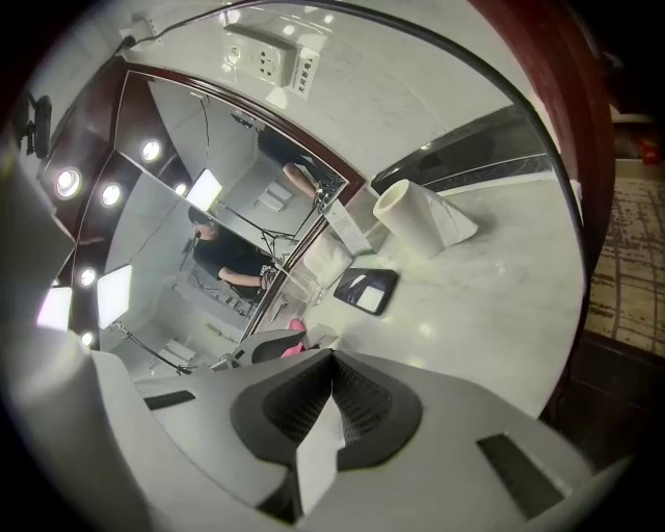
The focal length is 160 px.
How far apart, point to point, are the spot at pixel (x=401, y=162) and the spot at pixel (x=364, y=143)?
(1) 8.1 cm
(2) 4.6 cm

(1)

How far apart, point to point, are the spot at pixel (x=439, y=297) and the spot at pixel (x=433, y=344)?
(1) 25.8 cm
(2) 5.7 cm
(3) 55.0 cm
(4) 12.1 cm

(2)

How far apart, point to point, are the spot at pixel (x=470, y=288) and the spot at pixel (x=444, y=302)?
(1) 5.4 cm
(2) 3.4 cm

(2)

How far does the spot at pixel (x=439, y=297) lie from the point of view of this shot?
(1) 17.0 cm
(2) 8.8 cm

(1)

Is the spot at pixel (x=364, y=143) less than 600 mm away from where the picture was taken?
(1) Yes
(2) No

(1)

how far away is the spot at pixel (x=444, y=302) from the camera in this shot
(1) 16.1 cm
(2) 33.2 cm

(1)

